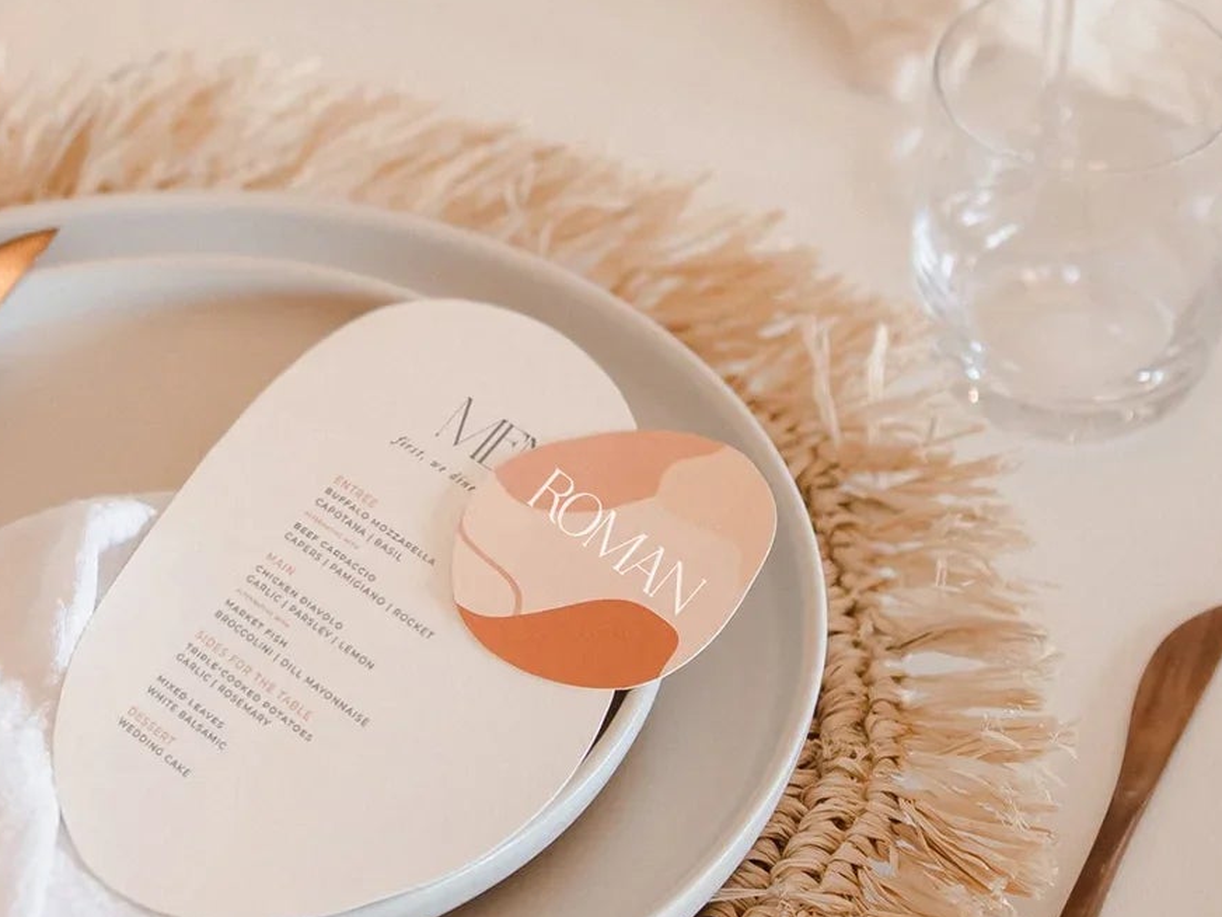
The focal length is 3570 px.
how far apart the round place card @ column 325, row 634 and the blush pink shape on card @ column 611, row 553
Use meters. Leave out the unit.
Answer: 0.074
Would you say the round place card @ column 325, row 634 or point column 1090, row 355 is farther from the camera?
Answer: point column 1090, row 355
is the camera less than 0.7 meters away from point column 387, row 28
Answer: no
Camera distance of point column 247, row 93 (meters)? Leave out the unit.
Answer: 1.077
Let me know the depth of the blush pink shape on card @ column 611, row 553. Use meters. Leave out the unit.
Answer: 0.898
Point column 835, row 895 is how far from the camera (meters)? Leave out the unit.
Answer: 0.859
